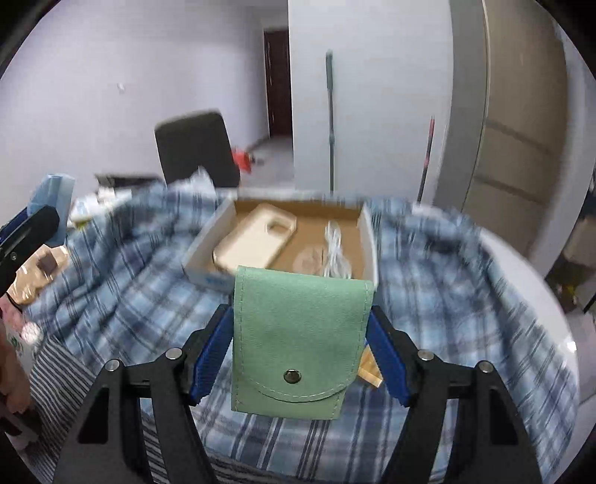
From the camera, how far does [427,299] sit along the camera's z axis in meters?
0.267

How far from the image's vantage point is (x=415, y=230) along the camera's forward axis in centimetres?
34.8

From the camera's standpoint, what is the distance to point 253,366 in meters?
0.106

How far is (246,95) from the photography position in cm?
282.2

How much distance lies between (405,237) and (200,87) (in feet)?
8.678

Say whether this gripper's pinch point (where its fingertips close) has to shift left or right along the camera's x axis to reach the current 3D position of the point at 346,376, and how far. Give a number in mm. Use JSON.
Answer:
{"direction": "right", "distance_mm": 25}

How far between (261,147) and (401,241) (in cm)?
360.1

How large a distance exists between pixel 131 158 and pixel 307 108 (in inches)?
55.93

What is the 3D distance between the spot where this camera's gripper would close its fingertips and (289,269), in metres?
0.189

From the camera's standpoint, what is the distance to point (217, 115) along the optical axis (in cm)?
90.5

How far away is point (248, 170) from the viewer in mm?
2559

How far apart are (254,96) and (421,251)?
3.774 metres

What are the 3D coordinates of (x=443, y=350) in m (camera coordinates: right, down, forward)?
(0.170, 0.118, 0.208)

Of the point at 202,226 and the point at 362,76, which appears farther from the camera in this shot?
the point at 362,76

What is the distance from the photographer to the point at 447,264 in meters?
0.306

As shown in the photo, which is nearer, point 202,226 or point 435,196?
point 202,226

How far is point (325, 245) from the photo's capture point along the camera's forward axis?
35.6cm

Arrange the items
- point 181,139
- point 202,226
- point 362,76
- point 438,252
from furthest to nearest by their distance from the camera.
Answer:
point 362,76
point 181,139
point 202,226
point 438,252

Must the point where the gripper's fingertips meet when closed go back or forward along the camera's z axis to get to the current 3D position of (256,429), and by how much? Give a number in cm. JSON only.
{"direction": "forward", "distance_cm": 2.9}

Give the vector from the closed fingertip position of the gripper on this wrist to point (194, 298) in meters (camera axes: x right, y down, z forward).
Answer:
(-0.138, 0.029, 0.151)

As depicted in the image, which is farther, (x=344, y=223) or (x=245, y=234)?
(x=344, y=223)

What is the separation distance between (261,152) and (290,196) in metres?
3.098

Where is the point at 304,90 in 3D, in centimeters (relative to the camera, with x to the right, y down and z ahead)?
(4.3, -93.0, 110.8)

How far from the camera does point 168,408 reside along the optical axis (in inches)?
1.79

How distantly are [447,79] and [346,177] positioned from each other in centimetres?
93.2

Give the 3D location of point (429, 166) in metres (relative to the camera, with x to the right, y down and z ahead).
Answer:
(0.816, -0.508, 1.175)

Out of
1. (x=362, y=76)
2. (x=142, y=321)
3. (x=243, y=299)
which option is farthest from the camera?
(x=362, y=76)
